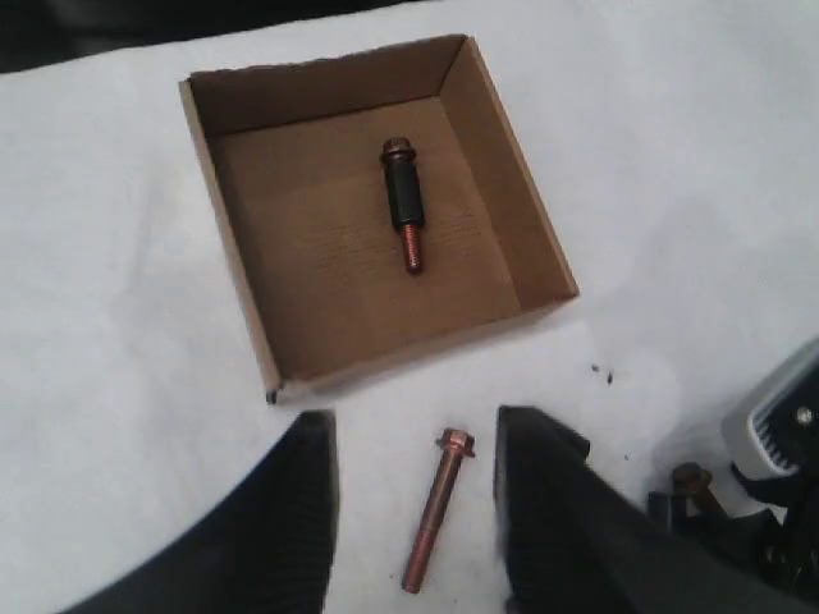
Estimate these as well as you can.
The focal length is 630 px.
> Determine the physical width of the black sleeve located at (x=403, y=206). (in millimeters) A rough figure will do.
~17 mm
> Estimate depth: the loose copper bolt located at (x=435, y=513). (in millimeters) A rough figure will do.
~295 mm
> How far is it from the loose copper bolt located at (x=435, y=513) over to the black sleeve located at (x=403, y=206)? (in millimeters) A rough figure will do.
~153 mm
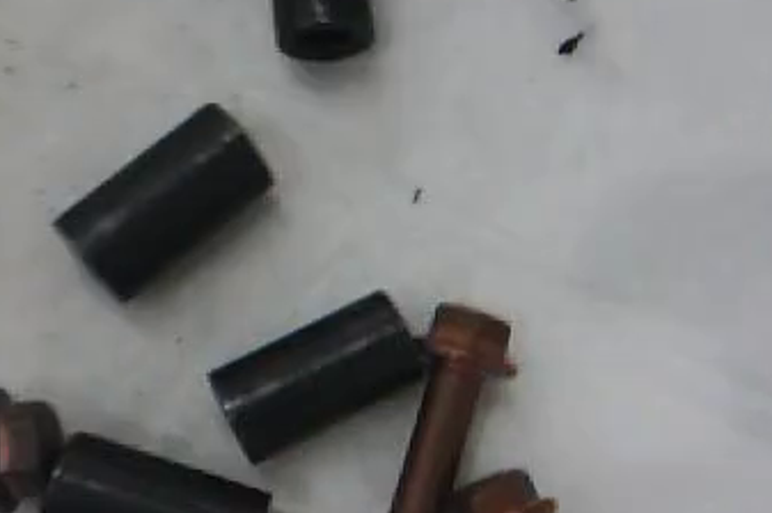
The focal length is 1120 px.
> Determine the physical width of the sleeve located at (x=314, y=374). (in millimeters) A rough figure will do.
~17 mm
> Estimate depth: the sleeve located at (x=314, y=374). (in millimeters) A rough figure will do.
~190 mm
